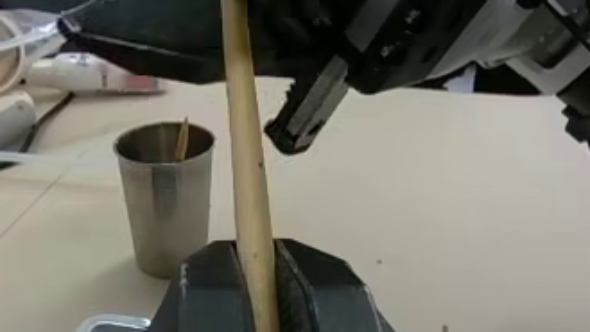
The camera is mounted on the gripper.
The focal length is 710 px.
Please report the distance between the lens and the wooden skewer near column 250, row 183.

Approximately 0.100 meters.

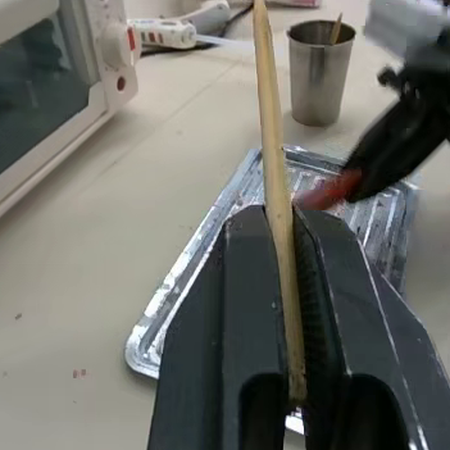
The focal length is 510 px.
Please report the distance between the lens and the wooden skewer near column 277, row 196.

Approximately 0.095 meters.

